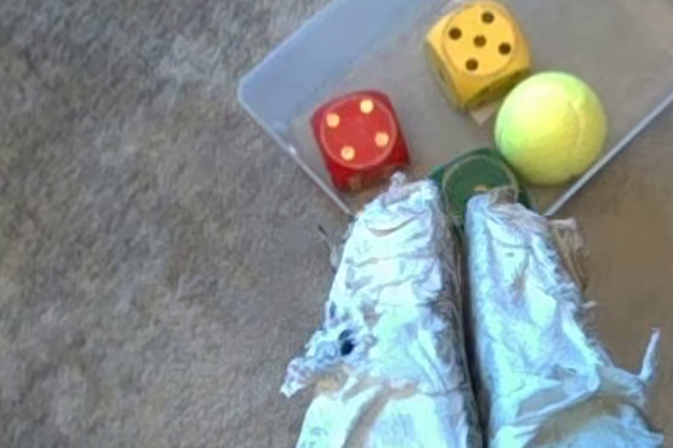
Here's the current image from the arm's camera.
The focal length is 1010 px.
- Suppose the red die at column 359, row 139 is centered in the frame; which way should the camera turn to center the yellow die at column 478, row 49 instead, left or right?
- right
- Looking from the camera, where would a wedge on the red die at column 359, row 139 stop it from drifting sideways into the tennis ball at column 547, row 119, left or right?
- right
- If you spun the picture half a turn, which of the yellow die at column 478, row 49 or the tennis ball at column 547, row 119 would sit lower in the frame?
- the yellow die
